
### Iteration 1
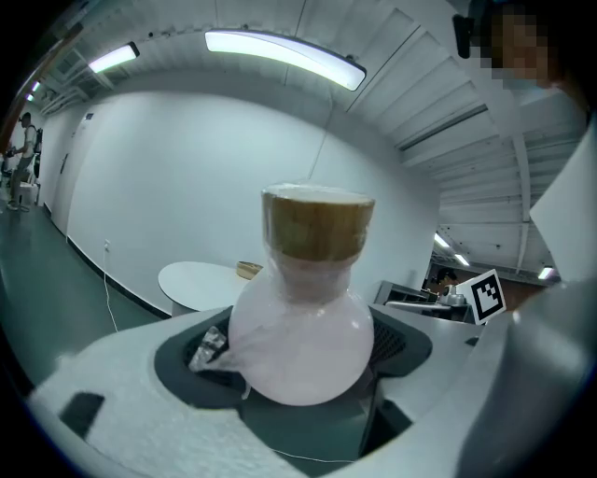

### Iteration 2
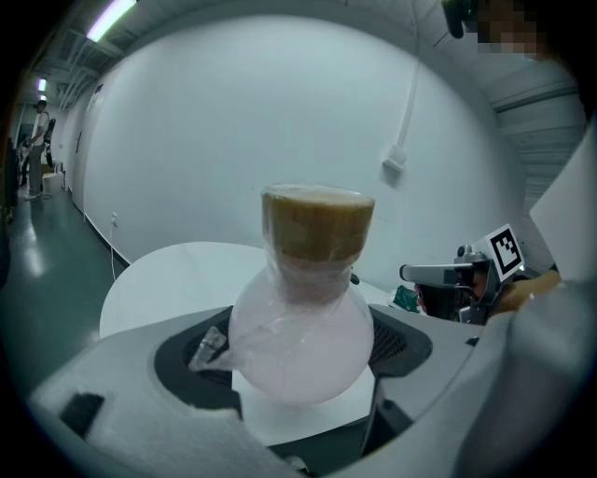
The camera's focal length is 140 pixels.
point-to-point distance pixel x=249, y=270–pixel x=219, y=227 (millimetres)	349
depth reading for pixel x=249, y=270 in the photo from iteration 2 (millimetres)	421
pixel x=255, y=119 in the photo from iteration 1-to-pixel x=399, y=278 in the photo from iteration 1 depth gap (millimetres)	454
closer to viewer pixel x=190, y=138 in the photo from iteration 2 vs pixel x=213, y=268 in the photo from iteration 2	pixel x=213, y=268 in the photo from iteration 2
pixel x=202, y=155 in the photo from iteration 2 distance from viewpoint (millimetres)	549
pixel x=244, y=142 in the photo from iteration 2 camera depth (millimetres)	533
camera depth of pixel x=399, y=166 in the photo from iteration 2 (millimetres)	491
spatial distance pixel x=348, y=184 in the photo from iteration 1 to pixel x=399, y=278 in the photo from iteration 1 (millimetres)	1278
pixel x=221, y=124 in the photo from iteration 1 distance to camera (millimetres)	952
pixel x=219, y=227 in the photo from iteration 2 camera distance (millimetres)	633
